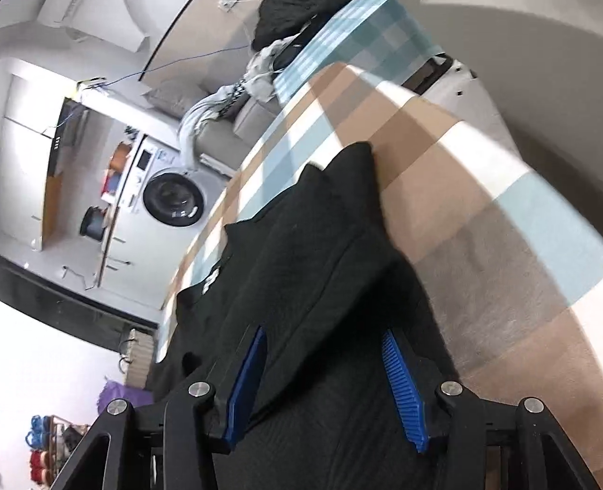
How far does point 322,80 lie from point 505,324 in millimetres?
452

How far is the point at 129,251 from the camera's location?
242.5cm

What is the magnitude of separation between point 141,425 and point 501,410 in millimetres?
108

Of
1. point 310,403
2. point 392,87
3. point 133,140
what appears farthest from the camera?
point 133,140

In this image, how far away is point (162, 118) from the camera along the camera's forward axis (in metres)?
1.75

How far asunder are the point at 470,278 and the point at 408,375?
7.1 centimetres

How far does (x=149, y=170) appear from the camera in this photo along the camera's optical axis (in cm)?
188.3

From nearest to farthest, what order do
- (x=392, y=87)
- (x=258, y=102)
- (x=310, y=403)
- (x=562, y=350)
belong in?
(x=562, y=350) < (x=310, y=403) < (x=392, y=87) < (x=258, y=102)

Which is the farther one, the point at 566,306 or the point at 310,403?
the point at 310,403

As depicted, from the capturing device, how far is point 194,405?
0.223 ft

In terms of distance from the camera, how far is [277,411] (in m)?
0.15

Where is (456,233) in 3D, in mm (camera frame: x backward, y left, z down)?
(-141, -84, -7)

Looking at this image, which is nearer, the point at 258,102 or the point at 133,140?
the point at 258,102

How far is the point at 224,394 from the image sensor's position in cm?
7.5

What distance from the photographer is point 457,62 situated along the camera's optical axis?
33.37 inches

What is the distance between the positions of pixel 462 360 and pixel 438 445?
0.07 m

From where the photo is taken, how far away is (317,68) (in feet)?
2.89

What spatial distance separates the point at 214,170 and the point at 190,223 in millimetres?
513

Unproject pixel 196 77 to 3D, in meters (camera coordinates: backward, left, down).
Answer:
(-2.030, 0.902, -1.413)

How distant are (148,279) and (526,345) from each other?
314.4 cm

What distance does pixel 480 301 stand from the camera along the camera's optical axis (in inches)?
4.57

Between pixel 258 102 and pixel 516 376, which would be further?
pixel 258 102

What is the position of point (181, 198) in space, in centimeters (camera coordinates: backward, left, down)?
(-210.9, 94.1, -37.2)
